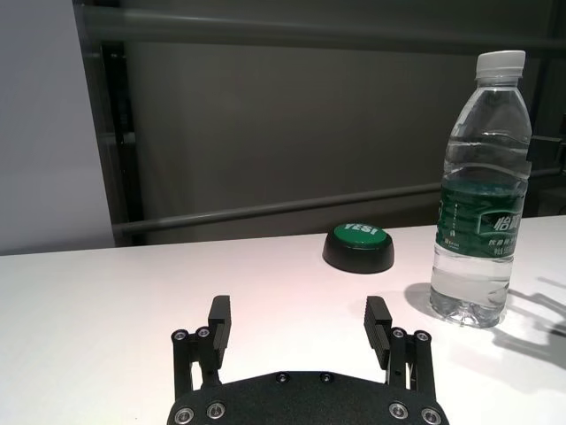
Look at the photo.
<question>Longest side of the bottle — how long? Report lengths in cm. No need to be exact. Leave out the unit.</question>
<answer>22</answer>
